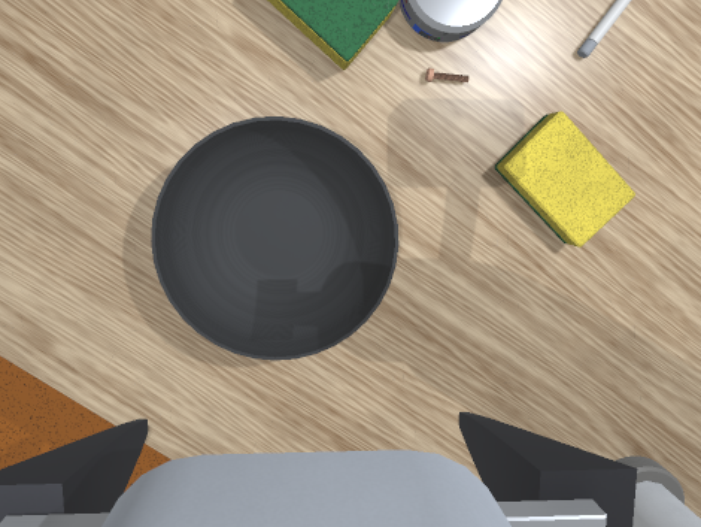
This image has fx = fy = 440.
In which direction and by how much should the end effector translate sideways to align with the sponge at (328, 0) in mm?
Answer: Right by 20 mm
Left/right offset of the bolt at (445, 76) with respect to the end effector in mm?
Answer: Right by 126 mm
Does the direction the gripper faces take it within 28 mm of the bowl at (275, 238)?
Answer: No
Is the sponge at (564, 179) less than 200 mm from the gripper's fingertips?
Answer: No
